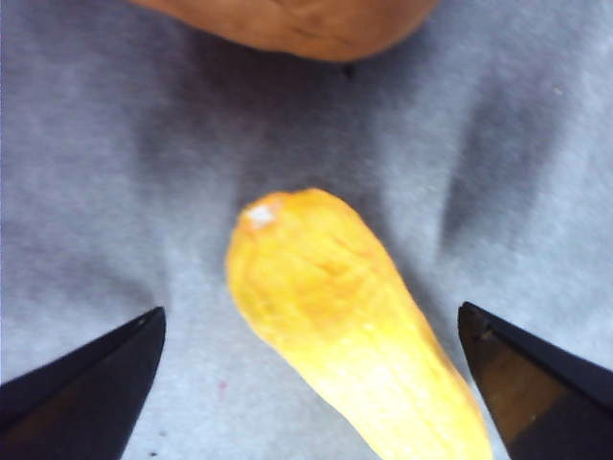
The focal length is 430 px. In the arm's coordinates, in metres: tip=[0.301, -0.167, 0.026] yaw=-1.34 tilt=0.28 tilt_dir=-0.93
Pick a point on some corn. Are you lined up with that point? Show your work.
Corn: at (345, 325)
Going straight down, the gripper lands at: (313, 318)
Gap right in the picture ~ 0.001 m
Gap up in the picture ~ 0.011 m
Picture right, in the arm's axes = (cos(yaw), sin(yaw)) = (cos(-1.34), sin(-1.34)) = (0.229, -0.973)
Picture up, in the arm's axes = (-sin(yaw), cos(yaw)) = (0.973, 0.229)
Move = gap right * picture right + gap up * picture up = 0.001 * (0.229, -0.973) + 0.011 * (0.973, 0.229) = (0.011, 0.002) m
Target = tip + move = (0.301, -0.167) + (0.011, 0.002) = (0.312, -0.165) m
Distance to move = sqrt(0.011**2 + 0.002**2) = 0.011 m
Lined up (within 0.02 m)? 0.011 < 0.02, so yes
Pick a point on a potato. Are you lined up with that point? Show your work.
Potato: at (297, 24)
Going straight down, the gripper lands at: (313, 318)
Gap right in the picture ~ -0.010 m
Gap up in the picture ~ 0.076 m
Picture right, in the arm's axes = (cos(yaw), sin(yaw)) = (cos(-1.34), sin(-1.34)) = (0.229, -0.973)
Picture up, in the arm's axes = (-sin(yaw), cos(yaw)) = (0.973, 0.229)
Move = gap right * picture right + gap up * picture up = -0.010 * (0.229, -0.973) + 0.076 * (0.973, 0.229) = (0.072, 0.027) m
Target = tip + move = (0.301, -0.167) + (0.072, 0.027) = (0.373, -0.140) m
Distance to move = sqrt(0.072**2 + 0.027**2) = 0.077 m
Lined up (within 0.02 m)? 0.077 >= 0.02, so no
